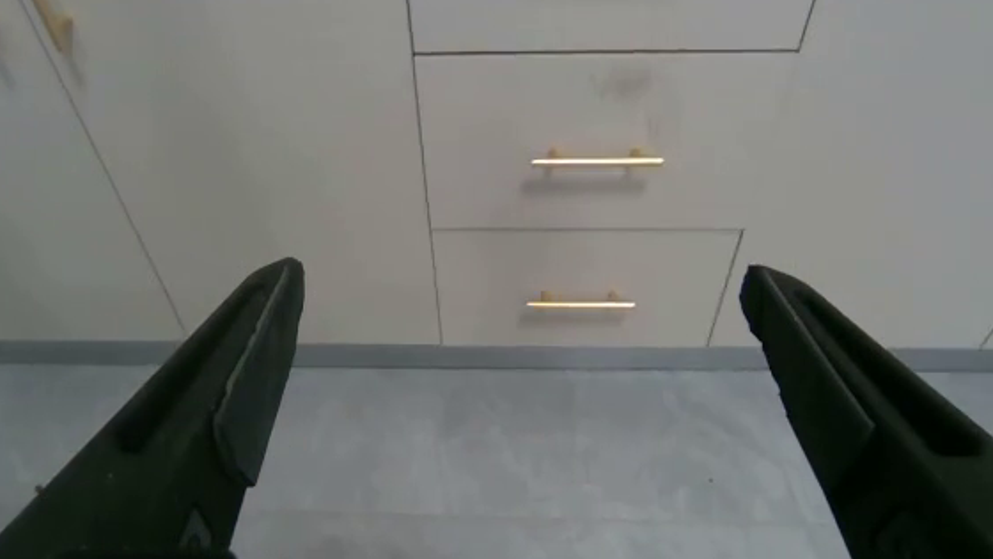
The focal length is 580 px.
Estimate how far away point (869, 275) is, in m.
0.772
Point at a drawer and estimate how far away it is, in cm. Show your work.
Pixel: (662, 268)
Edge pixels: (438, 288), (722, 288)
Size in the image = 722 − 438 = 284 px
Physical size ≈ 38.6 cm
Depth = focal length × physical size ÷ size in the image = 580 × 38.6 ÷ 284 = 78.8 cm
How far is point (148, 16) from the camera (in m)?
0.590
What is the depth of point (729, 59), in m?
0.595
